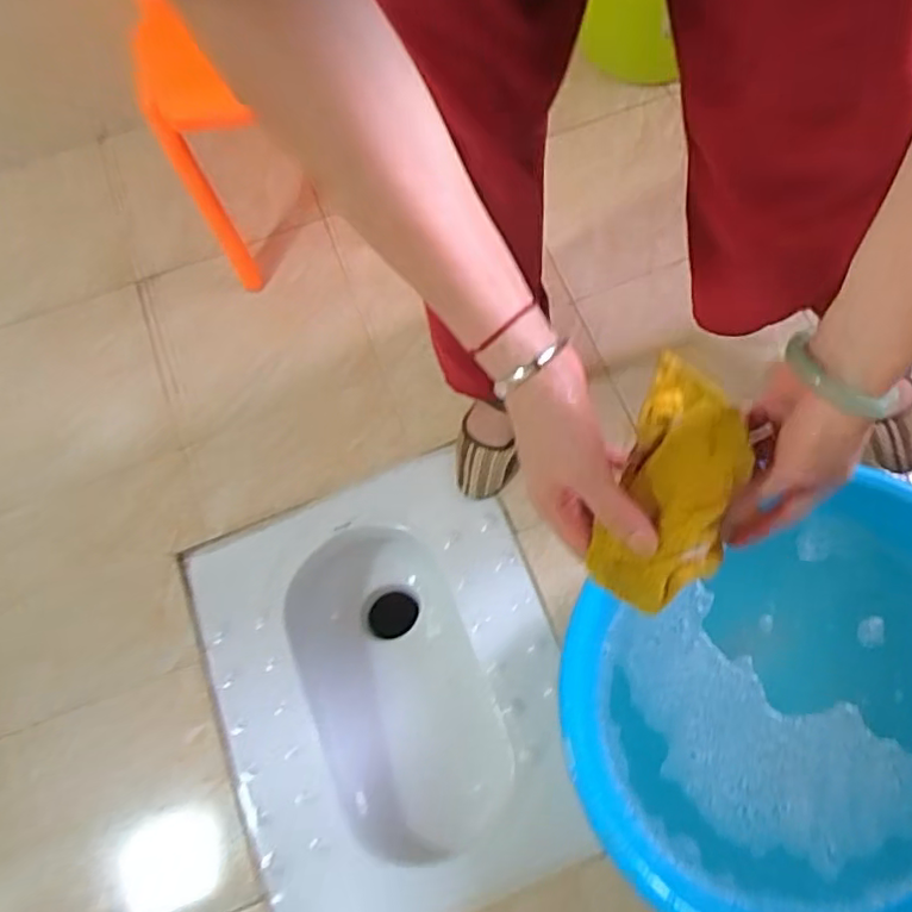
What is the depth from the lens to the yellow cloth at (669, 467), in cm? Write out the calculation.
Edges: (718, 387), (632, 606)
Real size across the line of sight ≈ 13.9 cm
Size in pixels = √((718 - 632)² + (606 - 387)²) = 235 px
Focal length ≈ 710 px
Distance from the camera = focal length · real size / size in pixels = 710 · 13.9 / 235 = 42.0 cm
